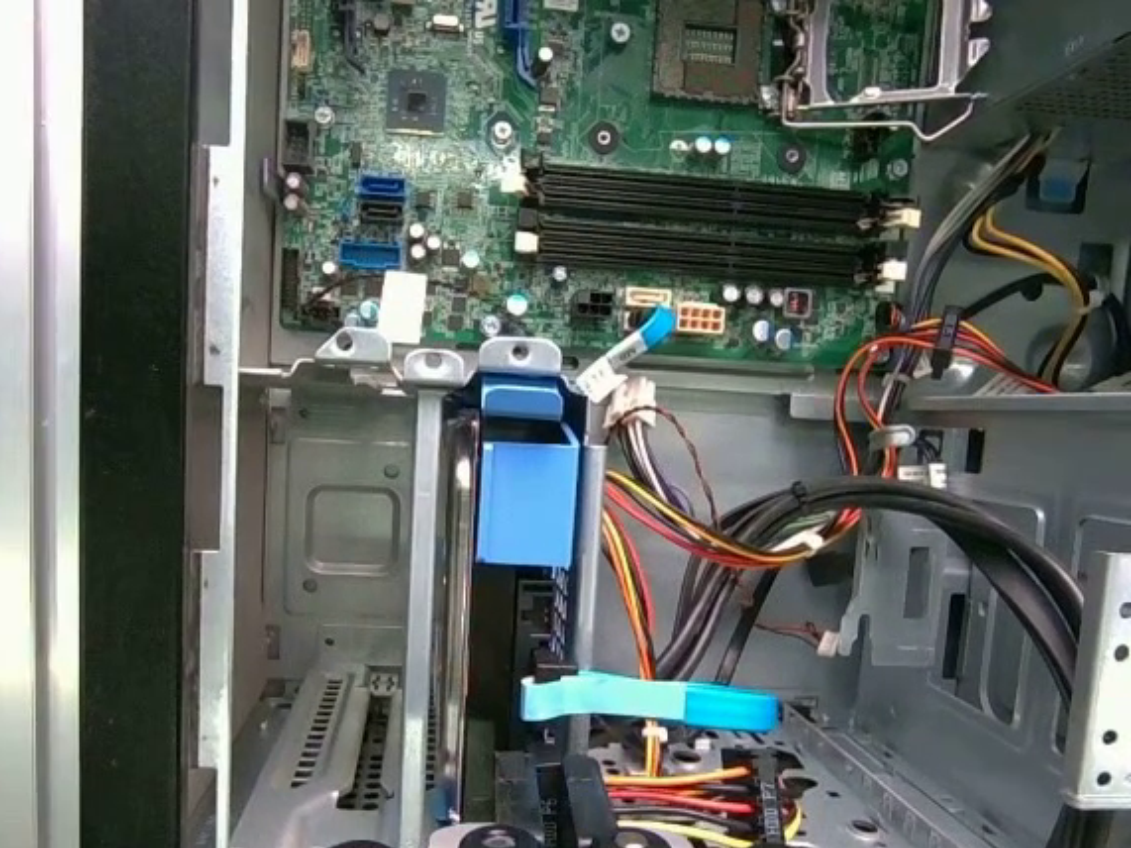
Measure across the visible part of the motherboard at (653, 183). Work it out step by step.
Real size ≈ 24.3 cm
Opposite edges: (280, 183), (906, 183)
Size in pixels = 906 - 280 = 626 px
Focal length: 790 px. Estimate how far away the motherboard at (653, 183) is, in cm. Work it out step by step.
Depth = focal length × real size / size in pixels = 790 × 24.3 / 626 = 30.7 cm
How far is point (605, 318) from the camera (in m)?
0.30
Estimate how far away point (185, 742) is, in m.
0.15
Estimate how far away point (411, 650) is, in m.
0.17
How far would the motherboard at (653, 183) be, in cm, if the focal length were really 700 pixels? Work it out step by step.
Depth = focal length × real size / size in pixels = 700 × 24.3 / 626 = 27.2 cm
